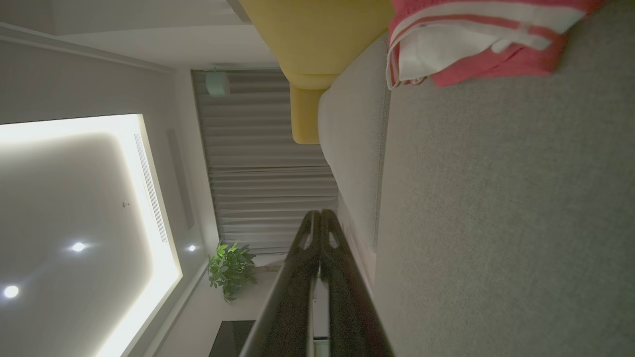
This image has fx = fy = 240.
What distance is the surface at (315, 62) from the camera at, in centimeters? About 107.2 centimeters
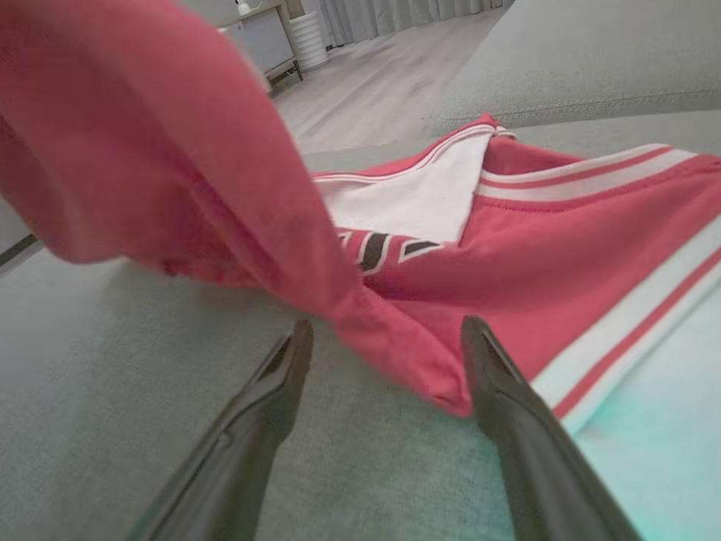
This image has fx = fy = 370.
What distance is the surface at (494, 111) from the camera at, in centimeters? About 45.2 centimeters
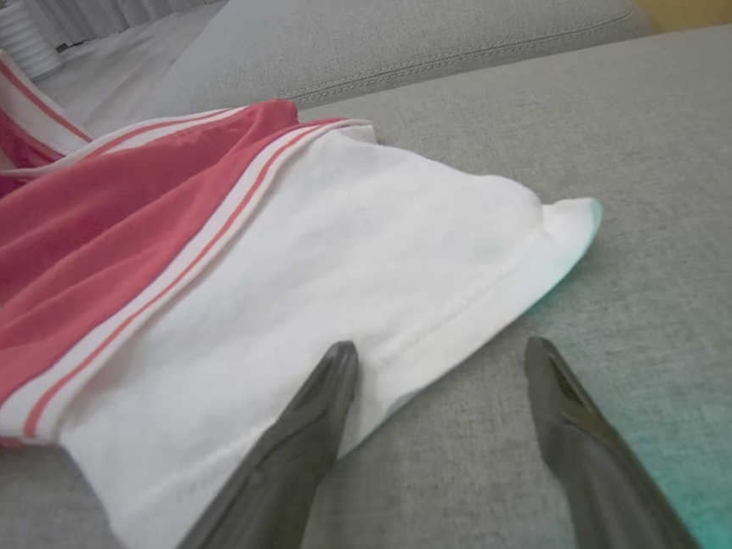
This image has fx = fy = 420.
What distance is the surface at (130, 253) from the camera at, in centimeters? About 16.4 centimeters
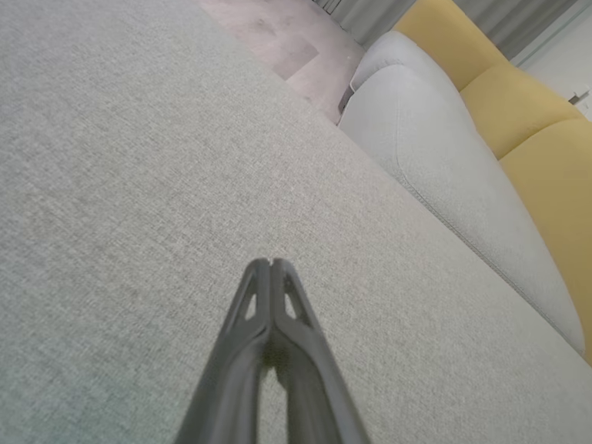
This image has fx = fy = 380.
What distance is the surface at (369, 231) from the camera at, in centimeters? About 27.4 centimeters
